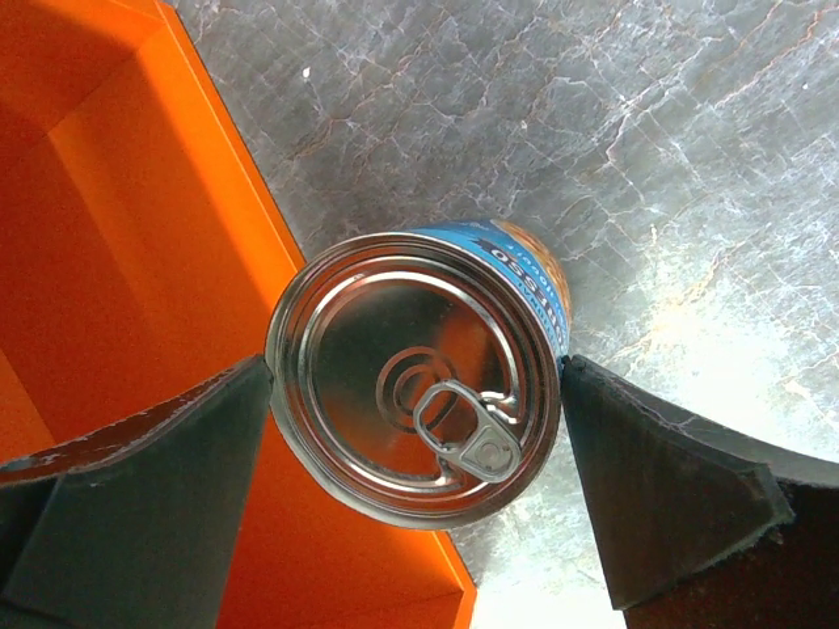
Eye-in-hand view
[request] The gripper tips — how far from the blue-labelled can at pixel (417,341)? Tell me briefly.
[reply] The blue-labelled can at pixel (417,341) lies roughly 1.7 centimeters from the fingertips.
